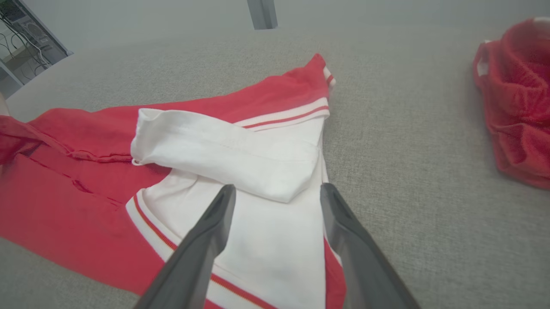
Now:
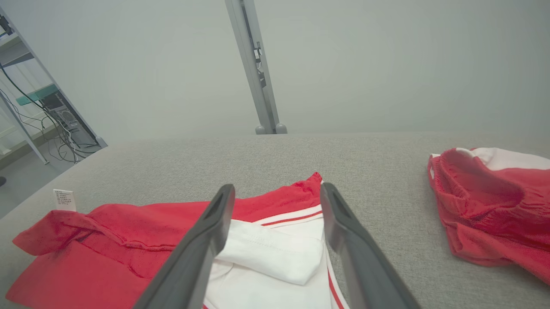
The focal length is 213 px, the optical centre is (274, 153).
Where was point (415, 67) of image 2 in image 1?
out of view
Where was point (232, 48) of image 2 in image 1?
out of view
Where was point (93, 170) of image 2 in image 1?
[51, 78]
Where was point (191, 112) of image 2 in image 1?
[168, 12]
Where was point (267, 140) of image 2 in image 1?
[256, 34]
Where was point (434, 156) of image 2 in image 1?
[488, 42]
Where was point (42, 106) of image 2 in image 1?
[2, 17]
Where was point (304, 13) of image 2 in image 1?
out of view
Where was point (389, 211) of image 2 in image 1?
[414, 114]
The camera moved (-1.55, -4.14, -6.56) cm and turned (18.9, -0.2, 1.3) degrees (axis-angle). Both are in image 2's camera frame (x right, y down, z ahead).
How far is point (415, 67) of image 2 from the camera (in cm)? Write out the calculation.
In image 1: out of view, so can't triangulate
Estimated depth ≈ 51.4 cm
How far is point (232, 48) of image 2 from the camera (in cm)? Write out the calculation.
In image 1: out of view, so can't triangulate
Estimated depth ≈ 61.9 cm
